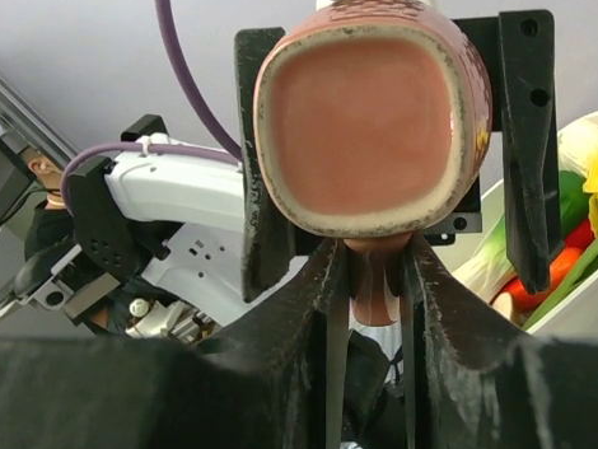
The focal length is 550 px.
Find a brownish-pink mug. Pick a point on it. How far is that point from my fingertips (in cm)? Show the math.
Where the fingertips would meet: at (375, 241), depth ≈ 14.9 cm
Brownish-pink mug: at (370, 97), depth ≈ 10.7 cm
Ahead = object depth - fingertip depth = 10.7 - 14.9 = -4.2 cm
Right of the fingertips ≈ -0.1 cm
Down from the fingertips ≈ -3.3 cm
Distance = sqrt(ahead^2 + right^2 + down^2) = sqrt((-4.2)^2 + (-0.1)^2 + (-3.3)^2) = 5.3 cm
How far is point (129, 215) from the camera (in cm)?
46.0
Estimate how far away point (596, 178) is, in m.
0.60
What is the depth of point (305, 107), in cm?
10.8
